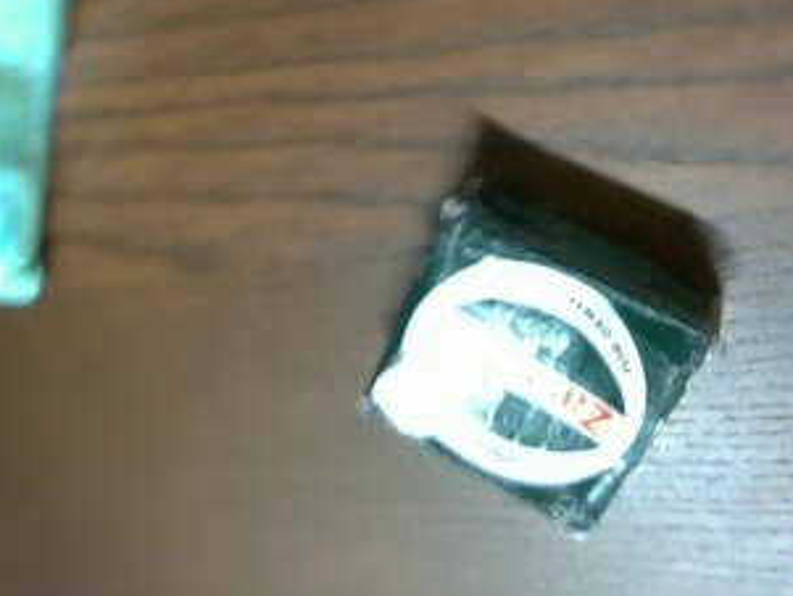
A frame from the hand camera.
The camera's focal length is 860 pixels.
The green packet at [551, 341]: how wide? [cm] Roughly is fine. Leave out the unit.
Answer: 6
How far is the green packet at [551, 341] from me, looking through this camera? [cm] Roughly is fine. Leave out the unit.
Answer: 19
